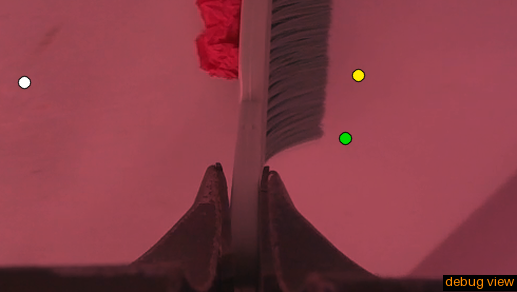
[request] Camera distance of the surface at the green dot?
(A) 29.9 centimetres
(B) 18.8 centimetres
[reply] (A) 29.9 centimetres
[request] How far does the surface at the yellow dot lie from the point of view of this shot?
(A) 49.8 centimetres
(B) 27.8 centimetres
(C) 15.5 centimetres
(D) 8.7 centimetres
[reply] (B) 27.8 centimetres
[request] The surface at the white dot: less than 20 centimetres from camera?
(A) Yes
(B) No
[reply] (B) No
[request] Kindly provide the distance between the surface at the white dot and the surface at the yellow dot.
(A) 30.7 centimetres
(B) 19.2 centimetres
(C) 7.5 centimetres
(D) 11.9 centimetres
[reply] (B) 19.2 centimetres
